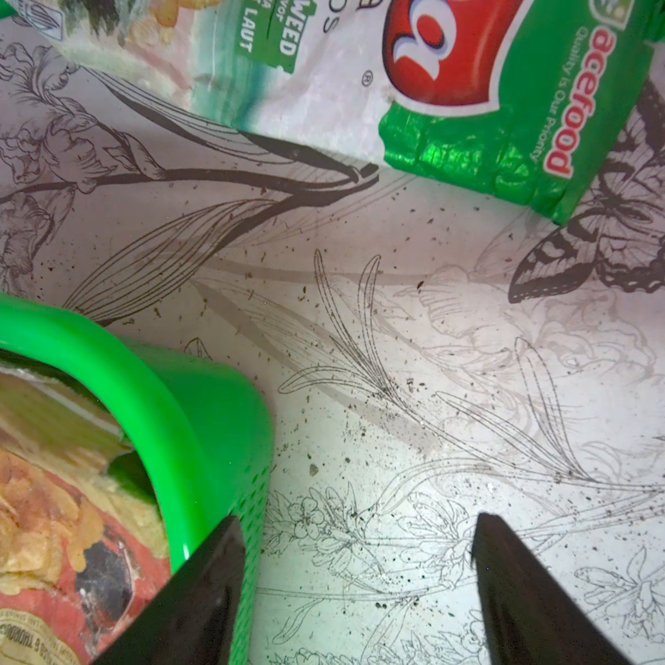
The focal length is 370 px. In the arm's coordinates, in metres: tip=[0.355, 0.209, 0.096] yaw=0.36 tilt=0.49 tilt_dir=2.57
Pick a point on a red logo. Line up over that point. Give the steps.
Red logo: at (446, 42)
Spot straight below the gripper: (420, 426)
Error right in the image ≈ 0.013 m
Error up in the image ≈ 0.143 m
Image right, in the arm's axes = (cos(yaw), sin(yaw)) = (cos(0.36), sin(0.36)) = (0.936, 0.352)
Image up, in the arm's axes = (-sin(yaw), cos(yaw)) = (-0.352, 0.936)
Move = error right × image right + error up × image up = 0.013 × (0.936, 0.352) + 0.143 × (-0.352, 0.936) = (-0.038, 0.138) m
Goal = tip + move = (0.355, 0.209) + (-0.038, 0.138) = (0.317, 0.347) m
Length of the move = √((-0.038)² + 0.138²) = 0.143 m
Lined up before moving (within 0.02 m)? 0.143 ≥ 0.02, so no
